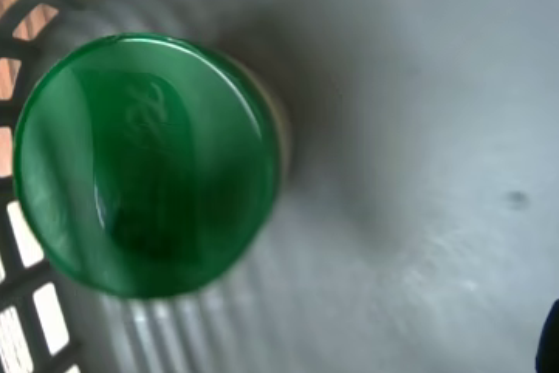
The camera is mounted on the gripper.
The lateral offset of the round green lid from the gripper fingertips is 1.7 centimeters to the left.
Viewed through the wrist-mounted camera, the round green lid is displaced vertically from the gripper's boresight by 2.0 centimeters up.
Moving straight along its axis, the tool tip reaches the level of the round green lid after 3.6 centimeters.
